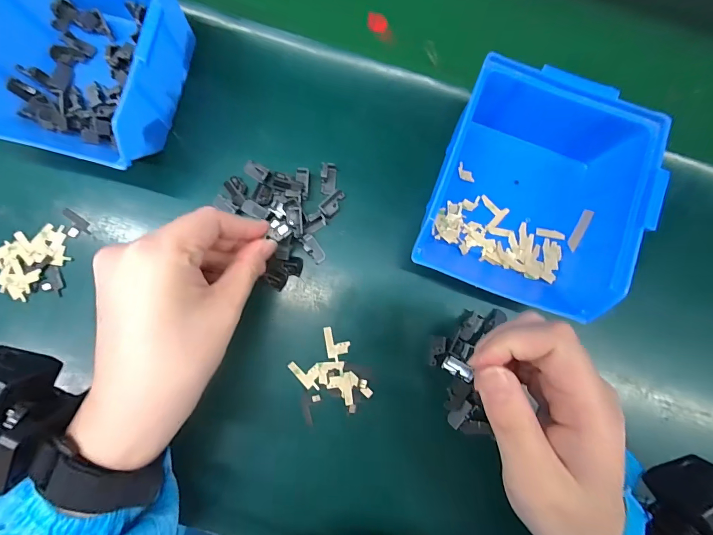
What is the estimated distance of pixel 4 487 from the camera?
16.3cm

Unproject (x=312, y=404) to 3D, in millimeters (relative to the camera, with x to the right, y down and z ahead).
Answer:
(-31, 96, 252)

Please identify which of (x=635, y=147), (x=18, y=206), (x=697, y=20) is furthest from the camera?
(x=697, y=20)

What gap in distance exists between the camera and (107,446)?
167mm

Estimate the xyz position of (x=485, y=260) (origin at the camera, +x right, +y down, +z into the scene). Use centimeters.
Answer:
(9.4, -0.5, 26.3)

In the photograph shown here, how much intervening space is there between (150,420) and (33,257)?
0.580 feet

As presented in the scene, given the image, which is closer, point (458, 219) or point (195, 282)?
point (195, 282)

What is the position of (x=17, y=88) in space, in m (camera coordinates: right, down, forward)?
(-0.239, -0.127, 0.254)

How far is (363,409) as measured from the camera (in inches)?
9.97

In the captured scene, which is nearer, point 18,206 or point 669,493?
point 669,493

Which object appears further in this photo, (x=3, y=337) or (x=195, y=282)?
(x=3, y=337)

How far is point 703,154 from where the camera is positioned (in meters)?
0.621

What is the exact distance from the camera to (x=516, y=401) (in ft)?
0.533

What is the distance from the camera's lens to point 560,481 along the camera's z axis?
0.157 meters

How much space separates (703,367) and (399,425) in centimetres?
85.8

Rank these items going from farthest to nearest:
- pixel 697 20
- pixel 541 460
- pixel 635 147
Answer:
pixel 697 20, pixel 635 147, pixel 541 460

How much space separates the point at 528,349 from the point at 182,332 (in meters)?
0.163

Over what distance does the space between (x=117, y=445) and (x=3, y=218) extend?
20.8 cm

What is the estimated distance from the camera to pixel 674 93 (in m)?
0.686

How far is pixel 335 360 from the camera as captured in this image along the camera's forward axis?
0.843 feet

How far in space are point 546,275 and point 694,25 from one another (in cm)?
75.7

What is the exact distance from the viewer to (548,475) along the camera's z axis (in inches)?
6.23

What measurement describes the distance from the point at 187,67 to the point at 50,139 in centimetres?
11.1
